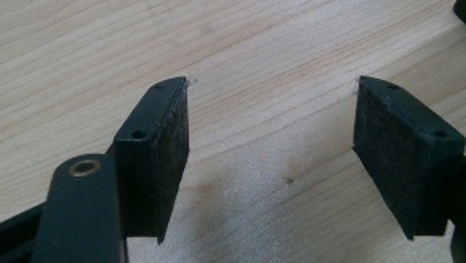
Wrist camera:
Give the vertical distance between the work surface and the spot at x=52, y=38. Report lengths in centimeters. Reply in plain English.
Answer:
Its height is 0.0 cm.
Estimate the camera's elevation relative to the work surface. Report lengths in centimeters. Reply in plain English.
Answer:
The camera is at 11.8 cm.
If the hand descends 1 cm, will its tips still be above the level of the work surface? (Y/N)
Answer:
Y
